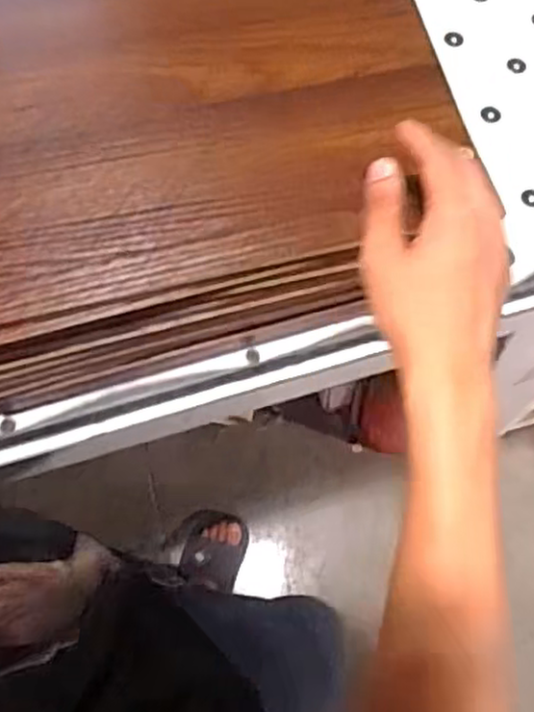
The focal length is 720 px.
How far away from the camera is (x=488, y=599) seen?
338 mm

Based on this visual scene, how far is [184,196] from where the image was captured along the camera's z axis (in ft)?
1.681

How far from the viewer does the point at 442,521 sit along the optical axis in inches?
13.99

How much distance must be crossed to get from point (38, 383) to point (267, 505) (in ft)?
3.332

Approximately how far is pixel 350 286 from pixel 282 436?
1.048 m

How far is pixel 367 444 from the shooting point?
153.6 cm

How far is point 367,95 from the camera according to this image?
537 mm

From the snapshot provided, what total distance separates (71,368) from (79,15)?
11.37 inches

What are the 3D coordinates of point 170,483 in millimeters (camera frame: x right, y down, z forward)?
(-194, 260, 1534)

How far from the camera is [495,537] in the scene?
0.350 m

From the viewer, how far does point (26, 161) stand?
1.742 ft

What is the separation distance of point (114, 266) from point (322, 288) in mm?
150

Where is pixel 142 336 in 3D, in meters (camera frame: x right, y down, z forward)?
(-0.091, -0.016, 0.544)

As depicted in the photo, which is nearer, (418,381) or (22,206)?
(418,381)

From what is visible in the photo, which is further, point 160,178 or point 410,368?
point 160,178

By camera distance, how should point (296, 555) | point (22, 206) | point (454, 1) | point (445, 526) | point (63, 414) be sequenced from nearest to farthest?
point (445, 526) → point (22, 206) → point (63, 414) → point (454, 1) → point (296, 555)

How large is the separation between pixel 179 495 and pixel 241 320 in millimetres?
1027

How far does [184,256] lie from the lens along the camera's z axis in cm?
49.7

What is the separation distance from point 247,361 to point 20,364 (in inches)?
7.09

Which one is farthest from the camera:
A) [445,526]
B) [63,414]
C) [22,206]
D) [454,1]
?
[454,1]

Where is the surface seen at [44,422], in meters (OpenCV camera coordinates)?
(-0.179, 0.053, 0.607)

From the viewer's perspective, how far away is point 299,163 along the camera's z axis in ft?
1.713
